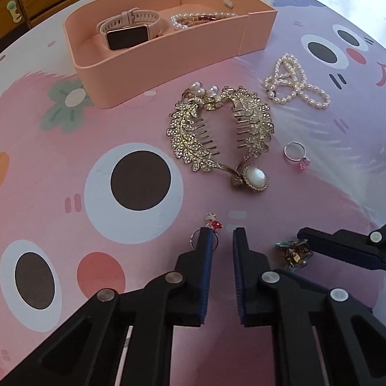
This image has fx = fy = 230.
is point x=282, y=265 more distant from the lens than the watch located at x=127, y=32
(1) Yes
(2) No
(2)
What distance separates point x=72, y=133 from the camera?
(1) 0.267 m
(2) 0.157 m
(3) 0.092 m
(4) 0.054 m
(2)
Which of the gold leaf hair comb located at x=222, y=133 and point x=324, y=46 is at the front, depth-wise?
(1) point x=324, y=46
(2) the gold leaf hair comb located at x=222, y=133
(2)
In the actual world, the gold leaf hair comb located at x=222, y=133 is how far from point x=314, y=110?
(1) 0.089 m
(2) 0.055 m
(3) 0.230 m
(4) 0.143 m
(1)
